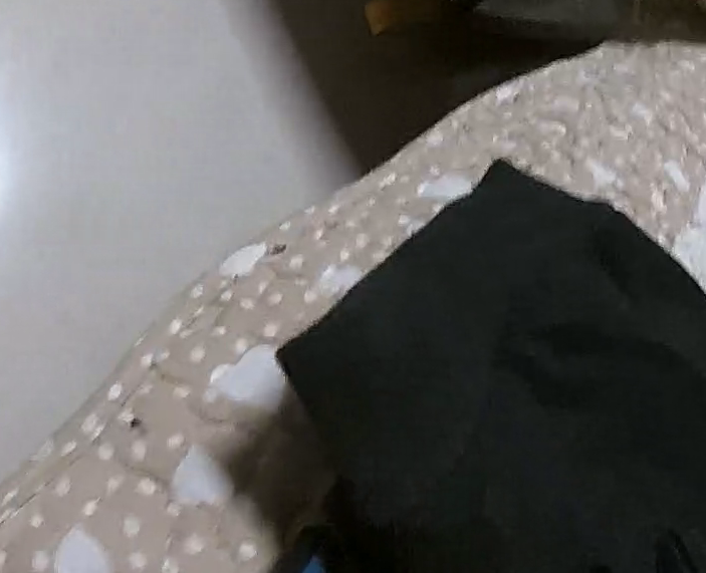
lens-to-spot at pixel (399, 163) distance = 20.7 cm
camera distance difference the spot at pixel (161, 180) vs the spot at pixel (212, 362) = 32.5 cm
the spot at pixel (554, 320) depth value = 14.0 cm
